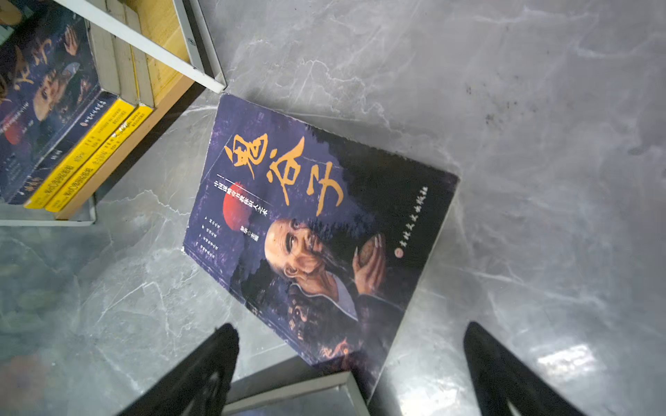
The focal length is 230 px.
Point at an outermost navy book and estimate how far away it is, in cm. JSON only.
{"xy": [317, 215], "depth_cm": 17.1}
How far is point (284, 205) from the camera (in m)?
0.184
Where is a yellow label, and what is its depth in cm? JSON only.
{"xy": [75, 184], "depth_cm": 27.3}
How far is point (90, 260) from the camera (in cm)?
32.7
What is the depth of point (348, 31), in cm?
19.8
